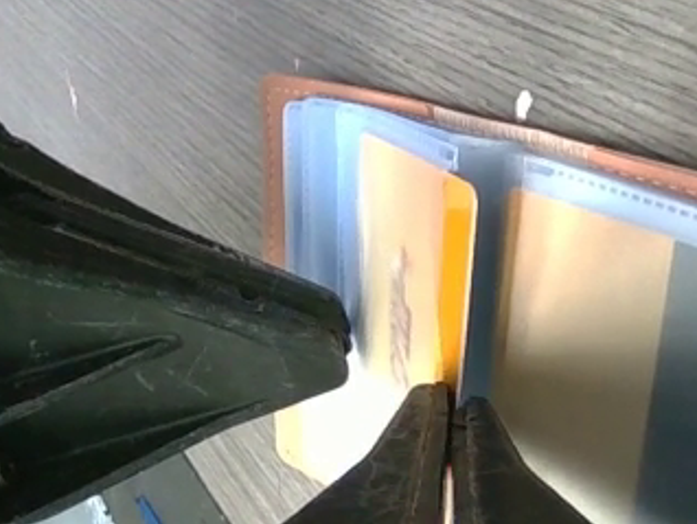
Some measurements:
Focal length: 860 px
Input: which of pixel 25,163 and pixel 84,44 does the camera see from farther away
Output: pixel 84,44
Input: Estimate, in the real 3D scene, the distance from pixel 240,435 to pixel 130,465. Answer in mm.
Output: 108
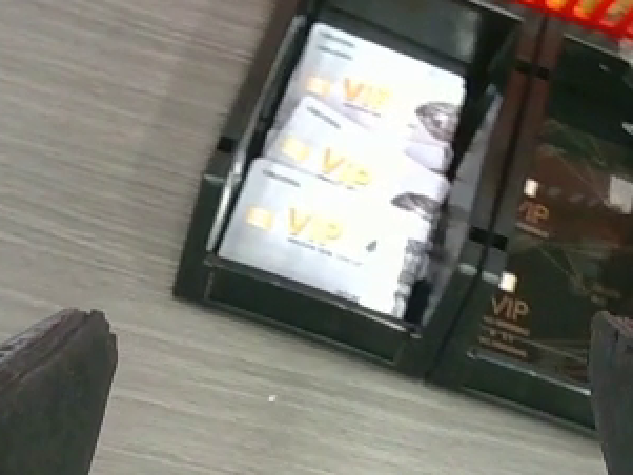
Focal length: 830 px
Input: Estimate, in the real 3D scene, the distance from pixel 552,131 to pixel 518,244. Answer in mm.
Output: 69
